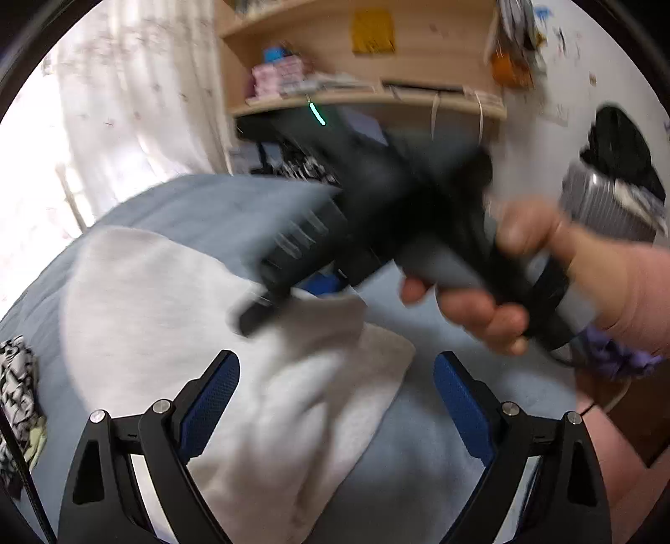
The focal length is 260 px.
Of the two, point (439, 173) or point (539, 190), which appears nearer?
point (439, 173)

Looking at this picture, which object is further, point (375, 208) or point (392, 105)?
point (392, 105)

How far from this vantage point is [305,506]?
0.154 meters

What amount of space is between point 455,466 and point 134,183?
54.64 inches

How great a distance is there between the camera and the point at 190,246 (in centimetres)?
50.2

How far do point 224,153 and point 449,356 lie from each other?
55.09 inches

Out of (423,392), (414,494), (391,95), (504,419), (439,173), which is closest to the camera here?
(504,419)

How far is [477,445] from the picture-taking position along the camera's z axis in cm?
6.4

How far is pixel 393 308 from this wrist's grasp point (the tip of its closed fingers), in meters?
0.219

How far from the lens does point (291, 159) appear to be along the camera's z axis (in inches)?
41.86

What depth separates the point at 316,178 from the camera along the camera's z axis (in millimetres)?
988

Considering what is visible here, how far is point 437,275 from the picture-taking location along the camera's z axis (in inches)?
4.90

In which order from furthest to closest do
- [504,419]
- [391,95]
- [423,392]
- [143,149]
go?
[143,149]
[391,95]
[423,392]
[504,419]

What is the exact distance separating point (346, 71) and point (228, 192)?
773 mm

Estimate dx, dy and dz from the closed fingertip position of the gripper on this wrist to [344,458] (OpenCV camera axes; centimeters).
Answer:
(1.0, 11.3, 5.6)

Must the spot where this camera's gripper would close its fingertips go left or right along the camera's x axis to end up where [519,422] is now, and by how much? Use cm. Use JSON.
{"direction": "right", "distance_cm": 5.8}

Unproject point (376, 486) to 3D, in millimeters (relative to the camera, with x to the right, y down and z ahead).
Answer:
(36, 171, 170)

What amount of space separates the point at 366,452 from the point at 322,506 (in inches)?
2.52

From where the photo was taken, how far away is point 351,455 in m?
0.189

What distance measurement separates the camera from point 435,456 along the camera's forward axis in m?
0.185

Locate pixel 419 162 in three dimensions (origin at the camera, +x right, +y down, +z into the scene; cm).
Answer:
(3.8, -5.4, 10.1)

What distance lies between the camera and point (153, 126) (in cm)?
79.6

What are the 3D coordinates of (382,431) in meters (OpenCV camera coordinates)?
(0.046, 0.135, 0.212)

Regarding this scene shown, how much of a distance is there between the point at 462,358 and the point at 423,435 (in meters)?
0.104

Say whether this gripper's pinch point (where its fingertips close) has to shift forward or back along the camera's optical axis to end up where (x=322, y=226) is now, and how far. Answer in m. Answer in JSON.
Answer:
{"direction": "back", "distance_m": 0.021}

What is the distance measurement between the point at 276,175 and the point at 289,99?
37.7 centimetres
